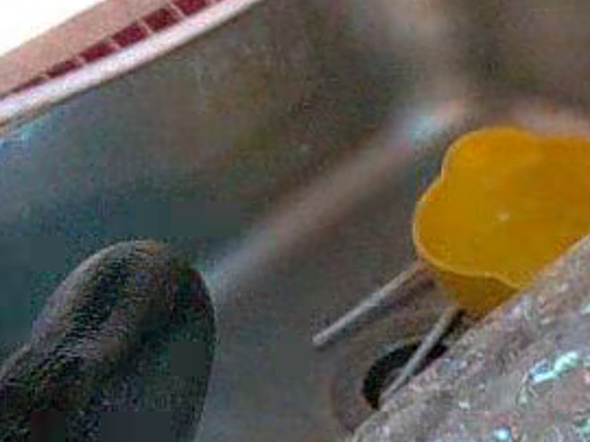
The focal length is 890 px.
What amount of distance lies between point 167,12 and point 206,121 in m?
0.060

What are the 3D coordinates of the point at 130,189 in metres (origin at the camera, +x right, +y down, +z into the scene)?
(-0.084, -0.016, 0.475)

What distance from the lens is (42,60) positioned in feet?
1.578

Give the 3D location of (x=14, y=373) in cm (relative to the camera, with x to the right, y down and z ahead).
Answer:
(-2.4, 1.3, 7.8)

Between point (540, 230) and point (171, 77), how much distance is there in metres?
0.205

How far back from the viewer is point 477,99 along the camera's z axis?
54.2 cm

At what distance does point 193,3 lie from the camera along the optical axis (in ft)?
1.597

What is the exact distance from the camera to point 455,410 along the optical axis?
0.528ft

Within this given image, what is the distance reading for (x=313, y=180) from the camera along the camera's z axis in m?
0.532

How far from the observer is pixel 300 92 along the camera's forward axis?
51.5 cm

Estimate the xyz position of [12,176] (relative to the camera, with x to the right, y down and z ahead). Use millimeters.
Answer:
(-132, -20, 443)

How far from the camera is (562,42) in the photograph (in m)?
0.490

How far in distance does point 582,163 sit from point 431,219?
0.079 metres

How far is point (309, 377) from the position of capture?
44.4cm

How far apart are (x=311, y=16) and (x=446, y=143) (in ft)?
0.369

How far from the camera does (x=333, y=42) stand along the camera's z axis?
51.7 cm

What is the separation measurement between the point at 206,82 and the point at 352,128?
0.101m

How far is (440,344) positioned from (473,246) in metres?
0.052
